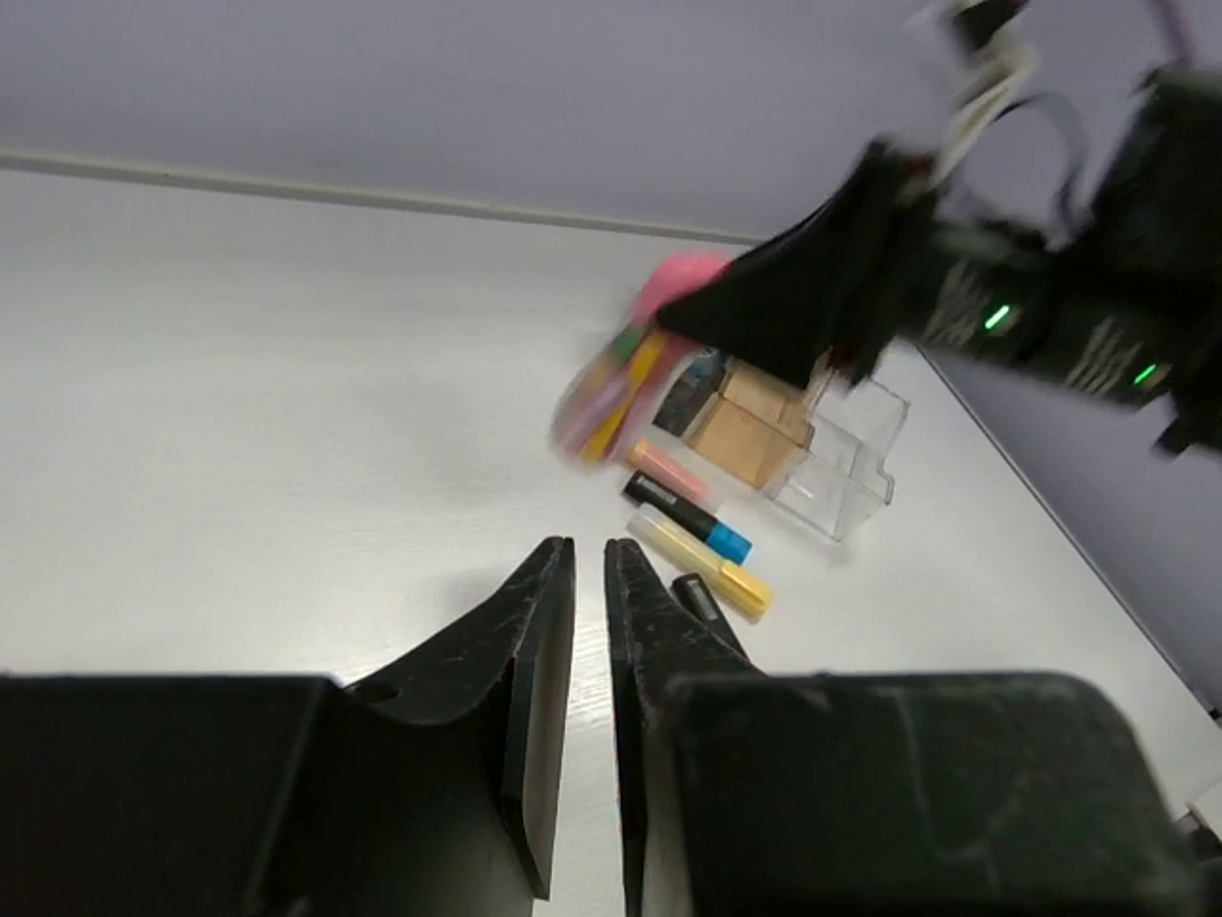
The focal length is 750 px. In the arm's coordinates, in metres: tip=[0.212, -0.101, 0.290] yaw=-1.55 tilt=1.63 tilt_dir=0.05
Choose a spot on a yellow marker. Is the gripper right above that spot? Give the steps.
Yellow marker: at (652, 526)
Where the gripper would land: (374, 888)
Error right in the picture ≈ 0.145 m
Error up in the picture ≈ 0.249 m
Picture right, in the arm's axes = (cos(yaw), sin(yaw)) = (cos(-1.55), sin(-1.55)) = (0.021, -1.000)
Picture up, in the arm's axes = (-sin(yaw), cos(yaw)) = (1.000, 0.021)
Move = error right × picture right + error up × picture up = 0.145 × (0.021, -1.000) + 0.249 × (1.000, 0.021) = (0.252, -0.140) m
Goal = tip + move = (0.212, -0.101) + (0.252, -0.140) = (0.464, -0.241) m
Length of the move = √(0.252² + (-0.140)²) = 0.288 m
Lined up (within 0.02 m)? 0.288 ≥ 0.02, so no
